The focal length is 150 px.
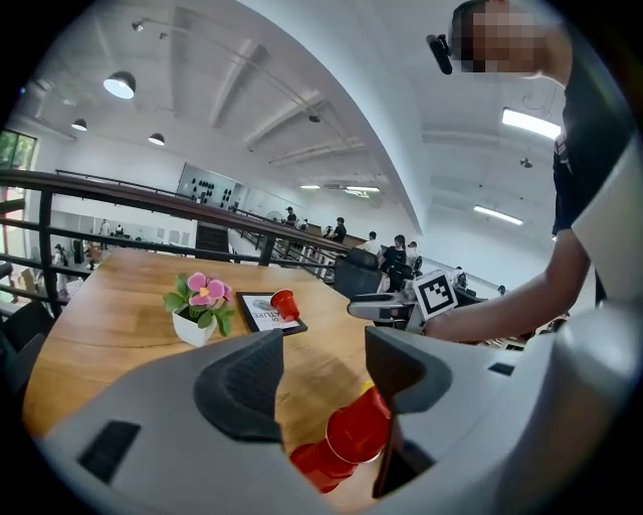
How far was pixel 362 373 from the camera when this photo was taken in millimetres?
299

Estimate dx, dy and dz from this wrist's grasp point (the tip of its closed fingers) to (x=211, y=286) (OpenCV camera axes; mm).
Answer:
(-186, -3, 102)

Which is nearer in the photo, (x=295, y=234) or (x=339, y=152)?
(x=295, y=234)

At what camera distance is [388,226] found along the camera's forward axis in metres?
4.457

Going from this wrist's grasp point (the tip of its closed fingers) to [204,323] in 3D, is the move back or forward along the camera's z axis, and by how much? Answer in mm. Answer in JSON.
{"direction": "forward", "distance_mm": 81}

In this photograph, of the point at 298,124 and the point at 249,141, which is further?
the point at 249,141

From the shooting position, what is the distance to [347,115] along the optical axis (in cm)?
104.4

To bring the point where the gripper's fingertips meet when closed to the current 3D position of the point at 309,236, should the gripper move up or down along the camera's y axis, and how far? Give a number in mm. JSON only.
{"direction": "up", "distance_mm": 192}

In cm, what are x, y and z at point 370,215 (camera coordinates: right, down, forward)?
(160.4, -131.5, 483.5)

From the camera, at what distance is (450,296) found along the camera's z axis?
0.203m

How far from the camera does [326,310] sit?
1.874 feet

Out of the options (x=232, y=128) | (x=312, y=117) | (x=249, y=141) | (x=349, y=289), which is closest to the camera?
(x=349, y=289)

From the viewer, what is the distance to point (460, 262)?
10.250ft

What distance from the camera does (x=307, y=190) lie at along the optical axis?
17.485ft

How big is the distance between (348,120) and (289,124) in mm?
2911

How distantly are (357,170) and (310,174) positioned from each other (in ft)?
6.223

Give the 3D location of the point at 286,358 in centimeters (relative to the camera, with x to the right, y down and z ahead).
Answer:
(-7.5, 22.2, 28.5)

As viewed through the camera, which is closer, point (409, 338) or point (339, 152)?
point (409, 338)

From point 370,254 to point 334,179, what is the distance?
430.1 centimetres

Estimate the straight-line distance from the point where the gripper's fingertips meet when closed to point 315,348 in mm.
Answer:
300

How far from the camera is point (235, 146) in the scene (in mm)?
4112

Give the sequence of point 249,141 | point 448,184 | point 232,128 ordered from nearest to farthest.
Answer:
point 448,184, point 232,128, point 249,141

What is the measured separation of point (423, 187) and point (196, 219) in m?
3.665

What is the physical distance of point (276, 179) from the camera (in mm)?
5112

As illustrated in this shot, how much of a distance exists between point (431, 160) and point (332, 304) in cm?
358.7

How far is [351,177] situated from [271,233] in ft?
14.593

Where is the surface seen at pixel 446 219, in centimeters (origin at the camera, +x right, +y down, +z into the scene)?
(344.1, -98.1, 345.1)
